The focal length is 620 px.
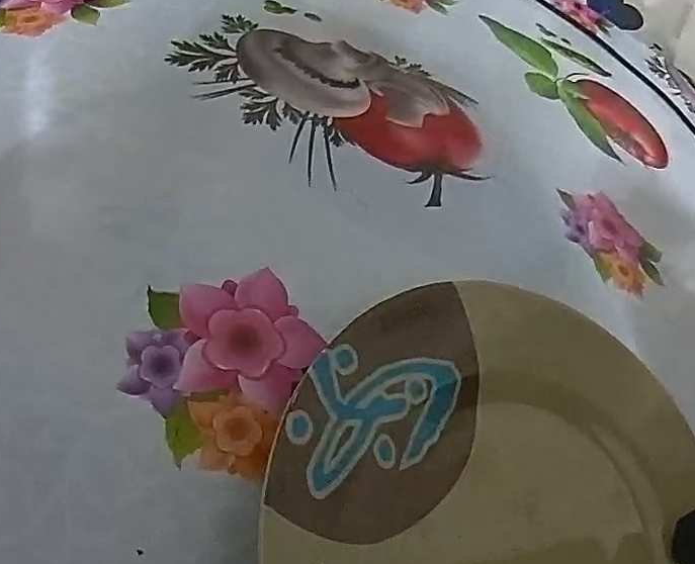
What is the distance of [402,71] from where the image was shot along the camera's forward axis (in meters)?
0.254

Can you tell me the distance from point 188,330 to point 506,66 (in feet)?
0.747

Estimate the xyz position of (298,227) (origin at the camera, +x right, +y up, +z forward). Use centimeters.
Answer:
(-1.4, 1.6, 18.1)

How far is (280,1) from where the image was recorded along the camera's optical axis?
0.257 m

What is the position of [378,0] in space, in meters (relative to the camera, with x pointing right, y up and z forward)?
(0.016, 0.143, 0.290)

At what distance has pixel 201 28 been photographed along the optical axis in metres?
0.225

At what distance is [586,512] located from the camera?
0.498ft

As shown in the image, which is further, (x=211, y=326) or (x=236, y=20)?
(x=236, y=20)

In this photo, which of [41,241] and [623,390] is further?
[623,390]

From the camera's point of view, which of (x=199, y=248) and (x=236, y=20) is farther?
(x=236, y=20)

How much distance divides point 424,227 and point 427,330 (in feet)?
0.176

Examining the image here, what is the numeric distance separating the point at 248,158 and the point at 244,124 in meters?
0.016

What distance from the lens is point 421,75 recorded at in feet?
0.847

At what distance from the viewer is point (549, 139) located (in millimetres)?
270

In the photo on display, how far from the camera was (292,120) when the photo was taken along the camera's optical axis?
20.8cm

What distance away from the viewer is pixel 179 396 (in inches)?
5.45

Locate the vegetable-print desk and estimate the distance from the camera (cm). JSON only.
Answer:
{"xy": [38, 395], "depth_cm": 12.6}

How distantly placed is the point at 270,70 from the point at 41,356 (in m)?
0.137

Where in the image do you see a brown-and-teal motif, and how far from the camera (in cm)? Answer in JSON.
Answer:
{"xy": [375, 421], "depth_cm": 13.7}
